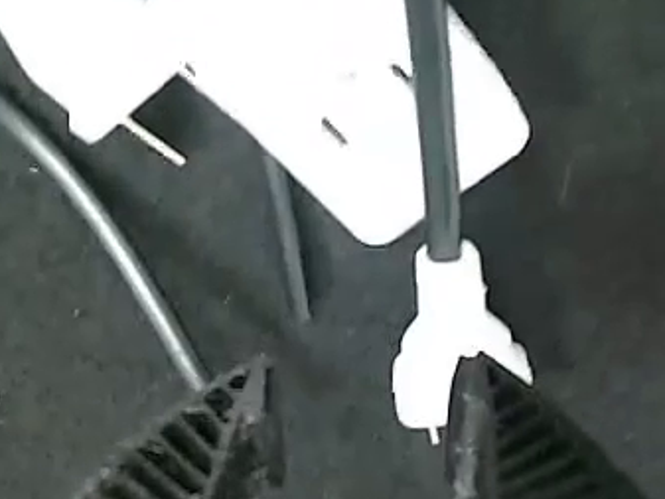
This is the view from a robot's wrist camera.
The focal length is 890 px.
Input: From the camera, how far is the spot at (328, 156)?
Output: I'd say 12.4 centimetres.
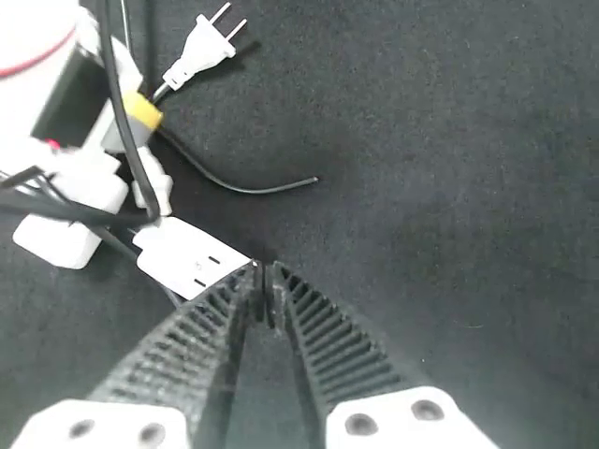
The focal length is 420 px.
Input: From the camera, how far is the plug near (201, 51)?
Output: I'd say 22.3 centimetres.
